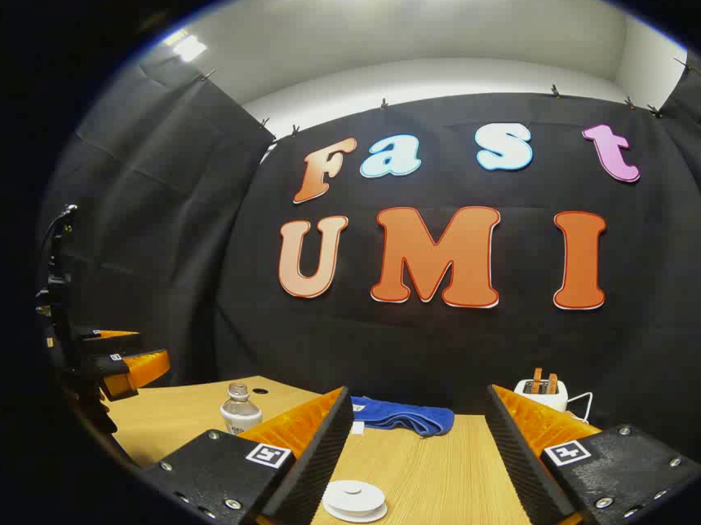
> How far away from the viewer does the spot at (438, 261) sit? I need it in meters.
0.695 meters
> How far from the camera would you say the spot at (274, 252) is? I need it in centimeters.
104.3 centimeters
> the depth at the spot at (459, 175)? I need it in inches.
29.4 inches
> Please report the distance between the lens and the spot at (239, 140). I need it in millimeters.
1325 millimeters
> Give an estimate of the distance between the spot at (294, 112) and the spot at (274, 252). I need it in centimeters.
140.5 centimeters
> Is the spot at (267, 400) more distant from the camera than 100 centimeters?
No
